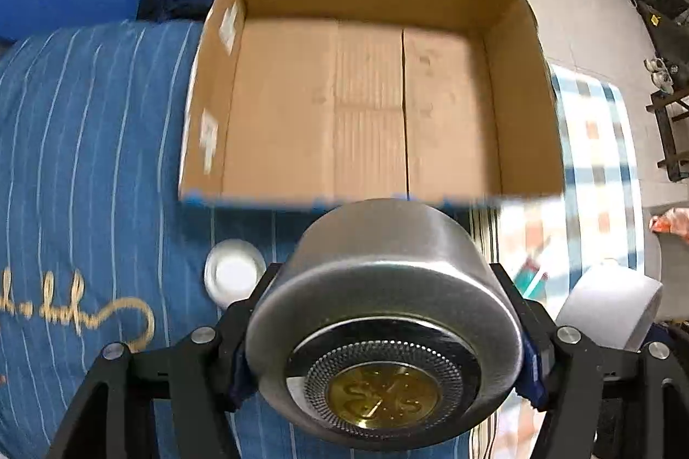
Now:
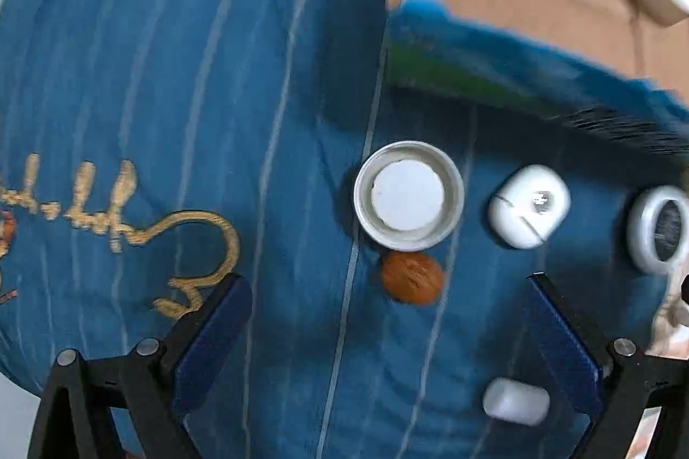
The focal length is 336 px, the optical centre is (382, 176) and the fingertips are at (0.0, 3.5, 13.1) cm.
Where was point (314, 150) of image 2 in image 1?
[183, 256]
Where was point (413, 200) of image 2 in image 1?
[239, 280]
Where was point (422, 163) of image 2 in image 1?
[241, 259]
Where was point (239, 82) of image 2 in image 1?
[134, 215]
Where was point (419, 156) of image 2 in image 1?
[238, 254]
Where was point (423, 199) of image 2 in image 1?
[245, 279]
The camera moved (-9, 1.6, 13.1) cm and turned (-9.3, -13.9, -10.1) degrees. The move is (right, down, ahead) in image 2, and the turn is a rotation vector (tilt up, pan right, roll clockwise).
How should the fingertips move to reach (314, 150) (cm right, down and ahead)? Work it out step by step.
Same point in image 1: (183, 256)
Lens distortion: too large to triangulate
Estimated depth ≈ 21.9 cm
Right of the camera = (x - centre x) · depth / focal length = (314 - 382) · 21.9 / 336 = -4.4 cm
Down from the camera = (y - centre y) · depth / focal length = (150 - 176) · 21.9 / 336 = -1.7 cm
From the fingertips = (right, down, depth) - fingertips = (-4.4, -1.7, 21.9) - (0.0, 3.5, 13.1) = (-4.4, -5.2, 8.8) cm
Would the fingertips close on that exact spot? no
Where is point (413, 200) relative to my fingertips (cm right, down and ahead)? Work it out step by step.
Same point in image 1: (239, 280)
Lens distortion: too large to triangulate
Estimated depth ≈ 20.2 cm
Right of the camera = (x - centre x) · depth / focal length = (413 - 382) · 20.2 / 336 = 1.9 cm
Down from the camera = (y - centre y) · depth / focal length = (200 - 176) · 20.2 / 336 = 1.4 cm
From the fingertips = (right, down, depth) - fingertips = (1.9, 1.4, 20.2) - (0.0, 3.5, 13.1) = (1.9, -2.1, 7.1) cm
Would the fingertips close on that exact spot? no
